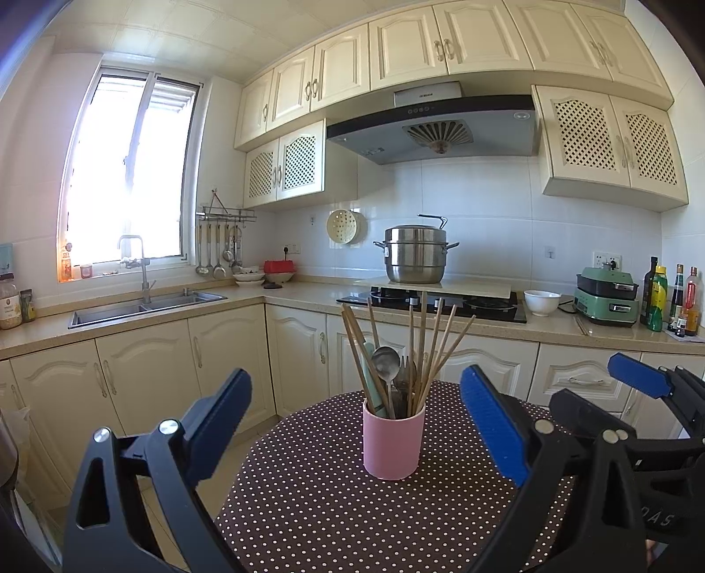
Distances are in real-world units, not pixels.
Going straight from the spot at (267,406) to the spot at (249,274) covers 3ft.
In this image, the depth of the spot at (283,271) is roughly 6ft.
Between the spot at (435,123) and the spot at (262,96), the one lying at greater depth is the spot at (262,96).
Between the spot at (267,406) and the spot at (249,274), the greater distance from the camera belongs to the spot at (249,274).
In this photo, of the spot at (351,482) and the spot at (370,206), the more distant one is the spot at (370,206).
